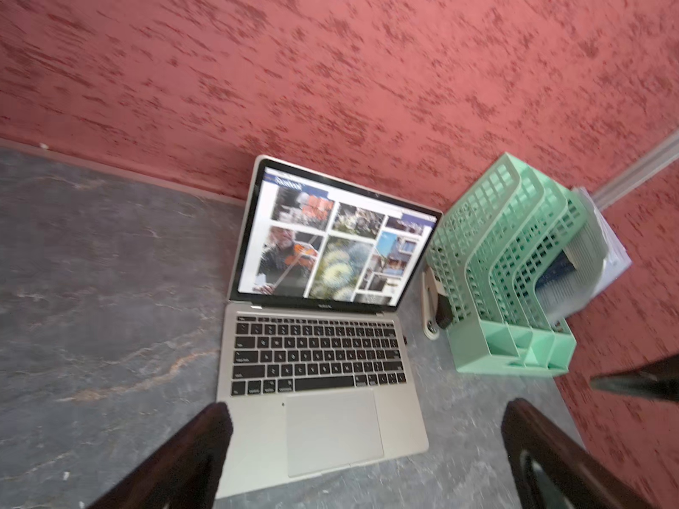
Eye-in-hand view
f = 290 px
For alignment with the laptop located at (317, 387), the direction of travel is left.
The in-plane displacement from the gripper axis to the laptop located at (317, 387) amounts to 7.2 cm left and 26.2 cm down.
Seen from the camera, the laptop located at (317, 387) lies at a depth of 41.2 cm.
